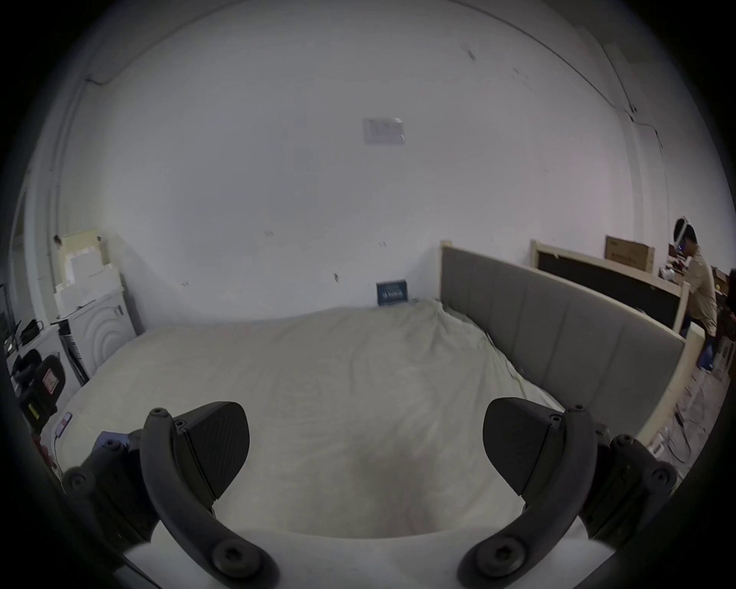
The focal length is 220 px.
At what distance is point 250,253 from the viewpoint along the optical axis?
107.8 centimetres

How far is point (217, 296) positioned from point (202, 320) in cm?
22.5

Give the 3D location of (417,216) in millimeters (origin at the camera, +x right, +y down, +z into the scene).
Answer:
(277, -445, 1155)

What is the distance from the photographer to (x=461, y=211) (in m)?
1.18

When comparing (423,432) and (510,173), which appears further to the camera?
(510,173)

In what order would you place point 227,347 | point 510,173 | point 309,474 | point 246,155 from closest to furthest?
point 309,474, point 227,347, point 246,155, point 510,173

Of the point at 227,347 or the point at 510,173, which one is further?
the point at 510,173

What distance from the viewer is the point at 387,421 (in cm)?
48.1

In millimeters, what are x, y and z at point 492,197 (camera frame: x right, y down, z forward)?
(806, -632, 1174)

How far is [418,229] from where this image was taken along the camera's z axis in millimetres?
1179

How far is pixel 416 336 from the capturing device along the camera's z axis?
83.5 centimetres

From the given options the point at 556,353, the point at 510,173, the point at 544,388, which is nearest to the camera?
the point at 556,353

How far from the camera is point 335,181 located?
1.04 m

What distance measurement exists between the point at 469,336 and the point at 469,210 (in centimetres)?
83.9

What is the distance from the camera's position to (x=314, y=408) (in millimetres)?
529

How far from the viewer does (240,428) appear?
73 mm

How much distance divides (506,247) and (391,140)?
40.27 inches

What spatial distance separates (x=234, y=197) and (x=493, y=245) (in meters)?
1.61

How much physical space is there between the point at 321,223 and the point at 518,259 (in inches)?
54.09

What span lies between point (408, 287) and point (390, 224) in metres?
0.38

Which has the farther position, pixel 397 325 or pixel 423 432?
pixel 397 325

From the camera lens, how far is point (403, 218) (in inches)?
45.23

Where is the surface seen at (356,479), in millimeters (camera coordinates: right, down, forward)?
(-25, 375, 339)
